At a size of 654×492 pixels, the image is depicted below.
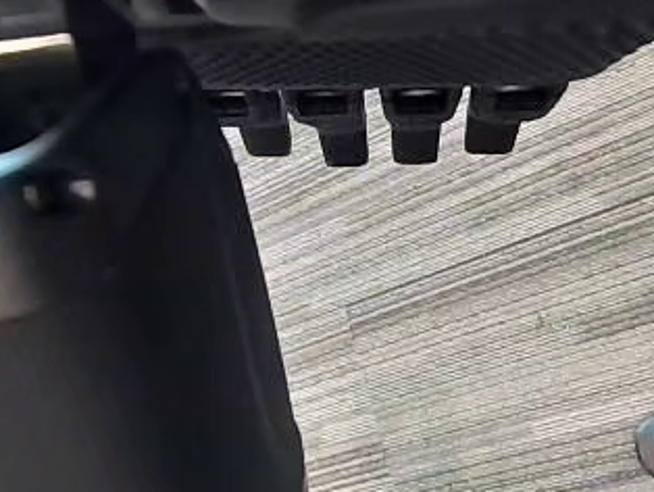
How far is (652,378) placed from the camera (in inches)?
19.89

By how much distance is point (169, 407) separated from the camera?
0.212ft

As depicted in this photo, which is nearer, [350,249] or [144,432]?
[144,432]

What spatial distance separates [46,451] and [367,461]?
61.0cm

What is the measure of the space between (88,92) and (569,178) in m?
0.545

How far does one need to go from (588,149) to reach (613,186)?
0.040m

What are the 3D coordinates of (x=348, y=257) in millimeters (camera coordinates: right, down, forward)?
(24, 12, 660)

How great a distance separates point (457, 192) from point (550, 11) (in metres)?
0.539

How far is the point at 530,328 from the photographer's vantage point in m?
0.561

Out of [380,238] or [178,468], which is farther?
[380,238]

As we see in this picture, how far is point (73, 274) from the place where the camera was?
55mm

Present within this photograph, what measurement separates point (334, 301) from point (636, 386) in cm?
29.6

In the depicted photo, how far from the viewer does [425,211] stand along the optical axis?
0.604 meters

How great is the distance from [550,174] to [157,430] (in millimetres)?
542

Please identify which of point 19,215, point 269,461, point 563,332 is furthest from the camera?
point 563,332

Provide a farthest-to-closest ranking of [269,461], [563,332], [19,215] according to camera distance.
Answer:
[563,332] > [269,461] > [19,215]

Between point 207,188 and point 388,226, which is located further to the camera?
point 388,226

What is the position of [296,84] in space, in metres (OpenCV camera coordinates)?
(-0.004, -0.022, 0.086)

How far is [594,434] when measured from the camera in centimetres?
54.7

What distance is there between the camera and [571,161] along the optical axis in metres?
0.548

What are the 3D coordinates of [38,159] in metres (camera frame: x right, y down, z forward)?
(-0.023, -0.007, 0.052)

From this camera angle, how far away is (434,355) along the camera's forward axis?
60.7cm

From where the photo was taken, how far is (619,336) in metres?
0.520
